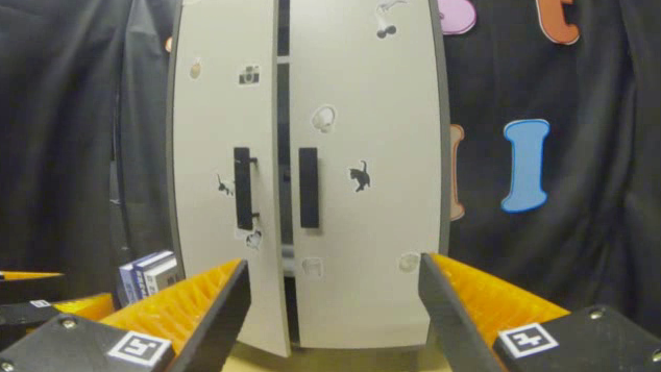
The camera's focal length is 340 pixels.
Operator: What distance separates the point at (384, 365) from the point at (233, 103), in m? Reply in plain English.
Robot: The vector from the point at (384, 365) to the point at (233, 103) has a length of 0.760 meters.
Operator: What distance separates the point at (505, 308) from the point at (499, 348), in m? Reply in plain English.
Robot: The vector from the point at (505, 308) to the point at (499, 348) has a length of 0.028 meters.
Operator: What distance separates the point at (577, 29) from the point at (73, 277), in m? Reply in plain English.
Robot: The vector from the point at (577, 29) to the point at (73, 277) has a length of 1.953 meters.
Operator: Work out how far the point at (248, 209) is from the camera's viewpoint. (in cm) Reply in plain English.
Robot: The distance between the lens and the point at (248, 209) is 59.0 centimeters.
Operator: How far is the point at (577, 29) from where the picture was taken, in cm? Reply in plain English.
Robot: Relative to the camera, the point at (577, 29) sits at a depth of 76.4 centimeters.
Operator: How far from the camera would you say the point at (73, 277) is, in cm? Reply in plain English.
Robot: From the lens, the point at (73, 277) is about 87.5 centimeters away.
